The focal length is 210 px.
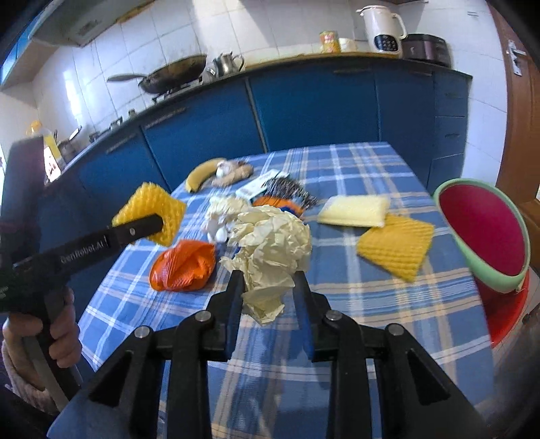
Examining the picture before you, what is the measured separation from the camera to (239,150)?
2.199 ft

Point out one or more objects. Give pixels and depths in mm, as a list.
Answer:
- checked tablecloth [354, 304]: 173 mm

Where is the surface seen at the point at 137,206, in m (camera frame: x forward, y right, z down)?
(0.167, -0.124, -0.016)

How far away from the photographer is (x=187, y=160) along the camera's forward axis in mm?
658

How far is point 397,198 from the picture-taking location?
270 millimetres

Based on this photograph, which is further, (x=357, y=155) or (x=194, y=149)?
(x=194, y=149)

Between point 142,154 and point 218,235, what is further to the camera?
point 142,154

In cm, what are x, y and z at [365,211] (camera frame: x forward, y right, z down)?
(22.7, 11.5, -1.4)

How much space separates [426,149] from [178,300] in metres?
1.142

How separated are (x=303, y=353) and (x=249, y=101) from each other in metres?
0.664

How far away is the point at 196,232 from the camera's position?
32.8cm

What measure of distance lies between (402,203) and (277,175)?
22.2cm

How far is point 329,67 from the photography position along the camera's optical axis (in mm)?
528

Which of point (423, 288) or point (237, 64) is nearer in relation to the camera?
point (423, 288)

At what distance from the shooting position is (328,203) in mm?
269

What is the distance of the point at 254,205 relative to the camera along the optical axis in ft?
0.833

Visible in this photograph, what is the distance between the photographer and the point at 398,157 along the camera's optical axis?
36.8cm

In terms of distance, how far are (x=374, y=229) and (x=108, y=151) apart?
0.829 m
